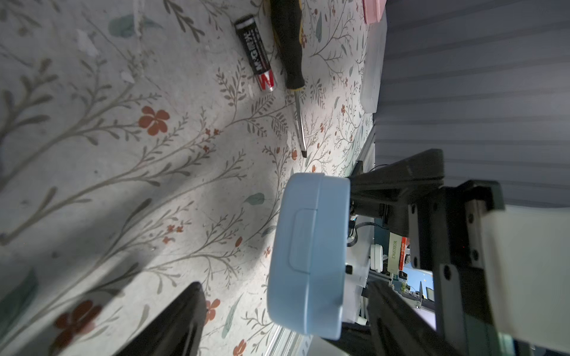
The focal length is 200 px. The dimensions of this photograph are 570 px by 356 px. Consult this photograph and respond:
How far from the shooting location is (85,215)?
80 millimetres

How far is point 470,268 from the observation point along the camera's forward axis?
10.7cm

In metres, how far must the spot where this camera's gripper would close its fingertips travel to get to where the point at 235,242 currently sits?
0.070

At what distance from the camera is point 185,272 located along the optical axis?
0.394 ft

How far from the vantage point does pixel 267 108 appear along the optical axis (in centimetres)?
16.9

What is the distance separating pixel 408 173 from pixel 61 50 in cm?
17.4

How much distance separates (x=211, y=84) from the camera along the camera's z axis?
12.2 centimetres

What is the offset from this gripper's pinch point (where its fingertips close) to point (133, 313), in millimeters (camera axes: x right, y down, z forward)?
(-75, 12, 3)

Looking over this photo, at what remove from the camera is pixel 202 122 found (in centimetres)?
11.9

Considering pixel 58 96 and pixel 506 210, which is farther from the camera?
pixel 506 210

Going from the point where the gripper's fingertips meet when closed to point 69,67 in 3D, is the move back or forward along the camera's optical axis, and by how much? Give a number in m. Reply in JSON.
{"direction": "back", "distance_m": 0.023}

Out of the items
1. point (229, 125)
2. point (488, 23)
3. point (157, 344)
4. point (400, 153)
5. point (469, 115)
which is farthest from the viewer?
point (400, 153)

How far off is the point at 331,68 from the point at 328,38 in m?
0.035

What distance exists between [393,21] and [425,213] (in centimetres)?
52.2

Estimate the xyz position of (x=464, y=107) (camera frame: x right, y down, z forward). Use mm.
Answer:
(449, -165, 497)

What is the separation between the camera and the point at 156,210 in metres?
0.102

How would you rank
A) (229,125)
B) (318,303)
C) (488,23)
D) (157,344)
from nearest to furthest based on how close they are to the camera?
1. (157,344)
2. (318,303)
3. (229,125)
4. (488,23)

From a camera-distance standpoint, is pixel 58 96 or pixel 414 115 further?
pixel 414 115

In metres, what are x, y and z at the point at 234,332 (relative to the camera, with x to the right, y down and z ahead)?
(-0.041, 0.117, 0.161)

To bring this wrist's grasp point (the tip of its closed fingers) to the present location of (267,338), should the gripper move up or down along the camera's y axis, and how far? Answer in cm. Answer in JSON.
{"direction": "down", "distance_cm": 10.4}

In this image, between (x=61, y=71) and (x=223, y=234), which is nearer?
(x=61, y=71)

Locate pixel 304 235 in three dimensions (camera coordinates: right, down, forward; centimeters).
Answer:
(0.9, 2.4, 9.1)

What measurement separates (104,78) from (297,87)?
142mm

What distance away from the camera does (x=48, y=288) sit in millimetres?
73

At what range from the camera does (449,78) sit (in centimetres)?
48.2

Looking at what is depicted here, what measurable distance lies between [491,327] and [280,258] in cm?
10.0

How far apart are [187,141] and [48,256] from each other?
0.069 m
